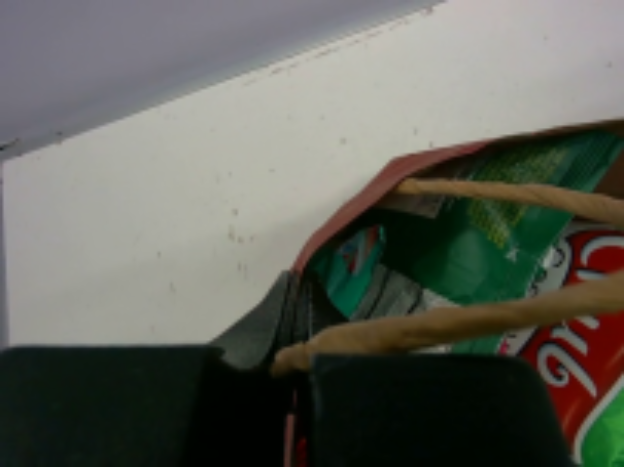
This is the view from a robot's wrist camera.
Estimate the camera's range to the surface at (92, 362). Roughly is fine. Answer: Close to 4 cm.
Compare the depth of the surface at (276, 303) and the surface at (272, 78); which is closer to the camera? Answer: The surface at (276, 303), by the look of it.
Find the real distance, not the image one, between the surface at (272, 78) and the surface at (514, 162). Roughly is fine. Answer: It comes to 41 cm.
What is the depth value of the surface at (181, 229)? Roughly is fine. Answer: It's about 47 cm away.
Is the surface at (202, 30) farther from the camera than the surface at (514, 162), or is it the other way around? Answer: The surface at (202, 30) is further.
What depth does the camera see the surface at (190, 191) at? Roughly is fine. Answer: Maybe 48 cm.
